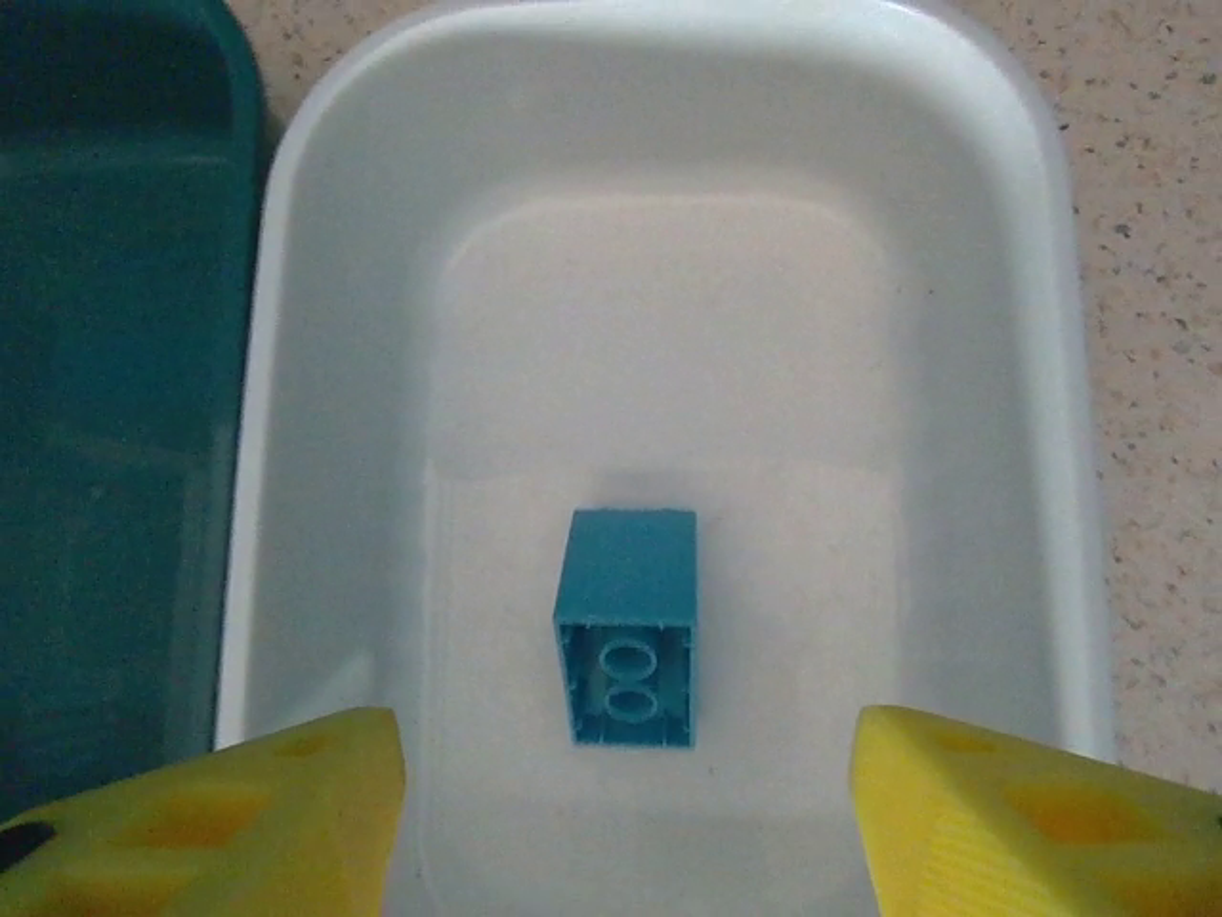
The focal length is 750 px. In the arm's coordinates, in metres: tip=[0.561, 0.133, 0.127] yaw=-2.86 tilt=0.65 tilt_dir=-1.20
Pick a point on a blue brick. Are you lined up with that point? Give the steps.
Blue brick: pixel (629, 627)
Where the gripper would land if lowered straight down: (647, 681)
Error right in the image ≈ -0.004 m
Error up in the image ≈ 0.012 m
Image right, in the arm's axes = (cos(yaw), sin(yaw)) = (cos(-2.86), sin(-2.86)) = (-0.961, -0.278)
Image up, in the arm's axes = (-sin(yaw), cos(yaw)) = (0.278, -0.961)
Move = error right × image right + error up × image up = -0.004 × (-0.961, -0.278) + 0.012 × (0.278, -0.961) = (0.007, -0.010) m
Goal = tip + move = (0.561, 0.133) + (0.007, -0.010) = (0.568, 0.123) m
Distance to move = √(0.007² + (-0.010)²) = 0.012 m
Lined up (within 0.02 m)? 0.012 < 0.02, so yes
